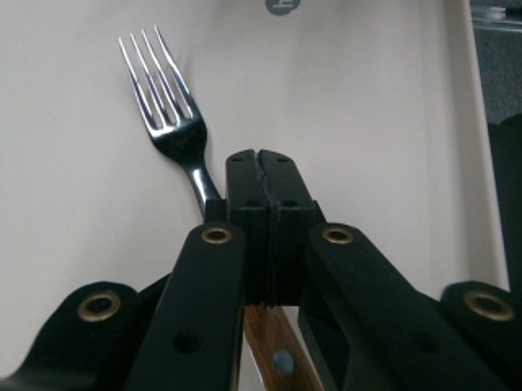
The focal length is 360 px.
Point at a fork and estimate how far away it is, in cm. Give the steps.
Location: (173, 121)
Opposite edges: (149, 133), (197, 111)
Size in the image = √((197 - 149)² + (133 - 111)²) = 53 px
Physical size ≈ 2.3 cm
Distance from the camera = focal length · physical size / size in the image = 360 · 2.3 / 53 = 15.6 cm
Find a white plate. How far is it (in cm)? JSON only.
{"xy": [335, 85], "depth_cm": 15.9}
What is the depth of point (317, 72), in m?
0.163
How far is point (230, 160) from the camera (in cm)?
10.5
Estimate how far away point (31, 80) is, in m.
0.176
